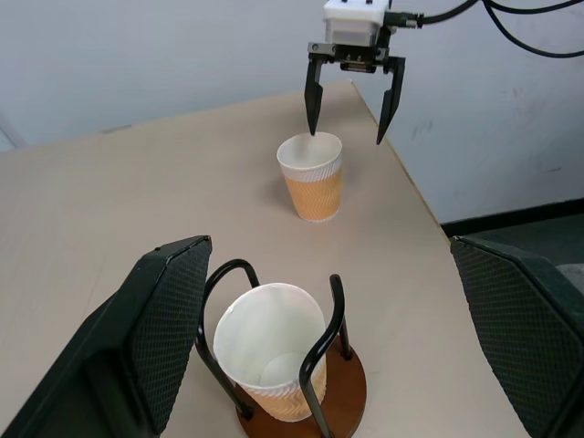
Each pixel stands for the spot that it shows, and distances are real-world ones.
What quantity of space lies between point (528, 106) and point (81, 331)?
105.0 cm

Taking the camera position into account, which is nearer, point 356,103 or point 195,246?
point 195,246

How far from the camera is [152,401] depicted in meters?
0.07

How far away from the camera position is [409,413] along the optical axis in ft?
0.86

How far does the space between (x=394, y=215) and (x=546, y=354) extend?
13.54 inches

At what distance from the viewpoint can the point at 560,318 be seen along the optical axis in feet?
0.20

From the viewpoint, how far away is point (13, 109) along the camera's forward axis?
2.529ft

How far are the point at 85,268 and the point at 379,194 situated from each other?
0.36 metres

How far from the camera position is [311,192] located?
37.8cm

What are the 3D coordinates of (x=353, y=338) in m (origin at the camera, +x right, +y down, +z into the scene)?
(0.053, 0.101, 0.309)

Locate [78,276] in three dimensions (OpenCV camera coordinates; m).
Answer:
(-0.251, 0.066, 0.417)

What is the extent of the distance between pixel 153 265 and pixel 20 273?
0.48 meters

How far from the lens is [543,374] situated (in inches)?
2.60

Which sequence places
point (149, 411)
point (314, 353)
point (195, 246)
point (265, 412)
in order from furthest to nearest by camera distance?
point (265, 412) > point (314, 353) > point (195, 246) > point (149, 411)

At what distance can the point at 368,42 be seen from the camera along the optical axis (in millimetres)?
295

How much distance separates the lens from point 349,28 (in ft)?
0.93

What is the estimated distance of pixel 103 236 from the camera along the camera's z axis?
0.46 meters

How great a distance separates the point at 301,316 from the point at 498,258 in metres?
0.19

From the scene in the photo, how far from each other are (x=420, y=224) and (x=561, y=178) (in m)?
0.95

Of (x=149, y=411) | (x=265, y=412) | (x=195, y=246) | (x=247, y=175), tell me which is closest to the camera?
(x=149, y=411)

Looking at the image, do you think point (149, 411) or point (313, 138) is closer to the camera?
point (149, 411)

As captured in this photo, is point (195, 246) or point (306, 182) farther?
point (306, 182)

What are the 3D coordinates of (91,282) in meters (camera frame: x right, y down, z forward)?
(-0.229, 0.070, 0.406)
